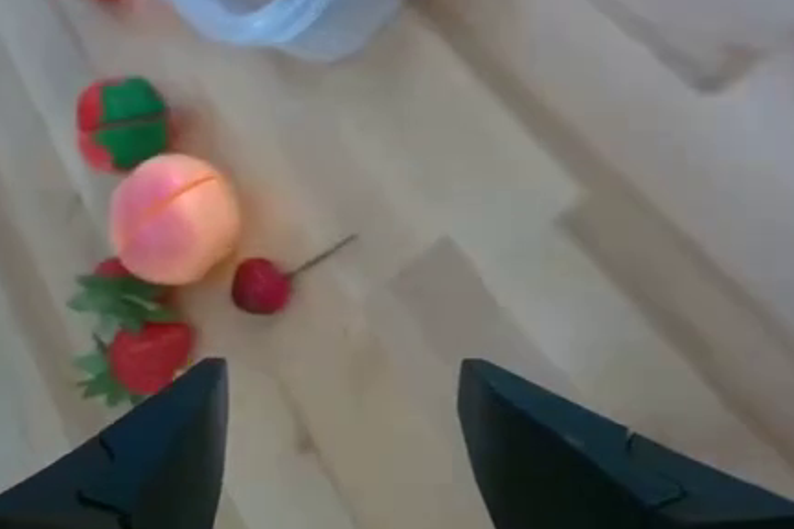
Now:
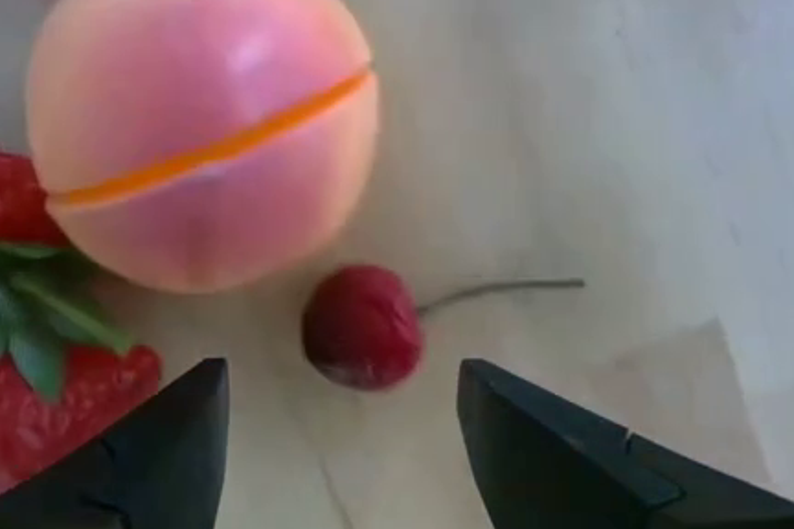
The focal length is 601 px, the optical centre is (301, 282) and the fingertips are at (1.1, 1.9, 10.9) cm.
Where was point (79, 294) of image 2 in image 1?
[148, 295]
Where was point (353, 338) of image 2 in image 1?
[251, 294]
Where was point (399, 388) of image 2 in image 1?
[283, 311]
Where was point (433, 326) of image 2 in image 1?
[305, 282]
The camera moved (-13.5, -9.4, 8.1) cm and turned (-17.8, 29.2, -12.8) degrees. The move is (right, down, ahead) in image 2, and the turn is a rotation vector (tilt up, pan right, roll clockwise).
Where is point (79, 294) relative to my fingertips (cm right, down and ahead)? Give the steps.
Same point in image 1: (148, 295)
Lens distortion: small
With the camera's turn undone = (148, 295) rotated by (17.8, -29.2, 12.8) degrees = (-267, -24)
Shift in x = -267 - 79 = -346 px
Pixels from centre = -267 - 301 = -568 px
Depth = (focal length * move right - pixels from centre * move ahead) / shift = (601 * (-13.5) - (-568) * 8.1) / (-346) = (-8113.5 - (-4600.8)) / (-346) = -3512.7 / (-346) = 10.2 cm
Right of the camera = (x - centre x) * depth / focal length = (79 - 301) * 10.2 / 601 = -3.8 cm
Down from the camera = (y - centre y) * depth / focal length = (294 - 282) * 10.2 / 601 = 0.2 cm
From the fingertips = (right, down, depth) - fingertips = (-3.8, 0.2, 10.2) - (1.1, 1.9, 10.9) = (-4.9, -1.7, -0.7) cm
Between the fingers? no
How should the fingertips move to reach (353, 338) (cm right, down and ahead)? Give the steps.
Same point in image 1: (251, 294)
Lens distortion: small
With the camera's turn undone = (251, 294) rotated by (17.8, -29.2, 12.8) degrees = (-94, 25)
Shift in x = -94 - 353 = -447 px
Pixels from centre = -94 - 301 = -395 px
Depth = (focal length * move right - pixels from centre * move ahead) / shift = (601 * (-13.5) - (-395) * 8.1) / (-447) = (-8113.5 - (-3199.5)) / (-447) = -4914 / (-447) = 11.0 cm
Right of the camera = (x - centre x) * depth / focal length = (353 - 301) * 11.0 / 601 = 1.0 cm
Down from the camera = (y - centre y) * depth / focal length = (338 - 282) * 11.0 / 601 = 1.0 cm
From the fingertips = (right, down, depth) - fingertips = (1.0, 1.0, 11.0) - (1.1, 1.9, 10.9) = (-0.1, -0.9, 0.1) cm
Between the fingers? yes
